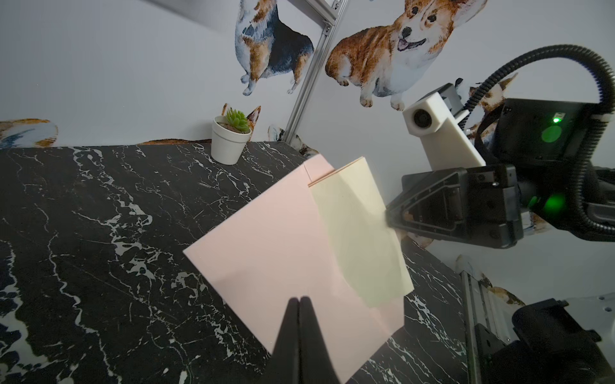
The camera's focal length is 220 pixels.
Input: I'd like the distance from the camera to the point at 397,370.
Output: It's roughly 0.304 meters from the lens.
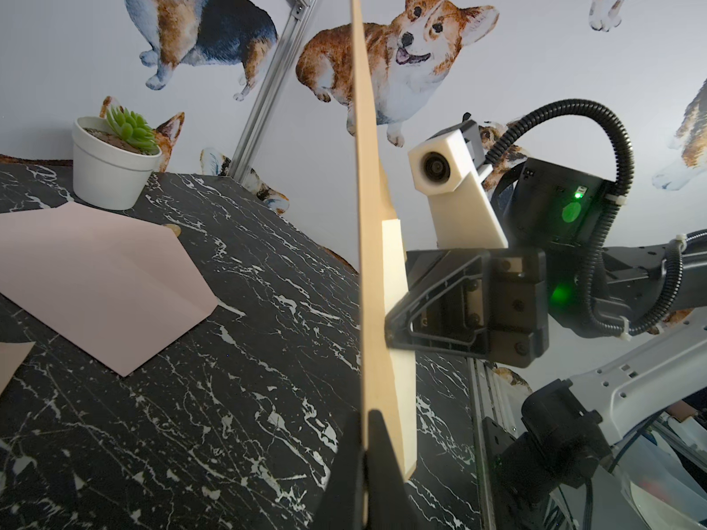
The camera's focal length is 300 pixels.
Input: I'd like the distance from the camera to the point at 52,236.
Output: It's roughly 0.328 meters from the lens.
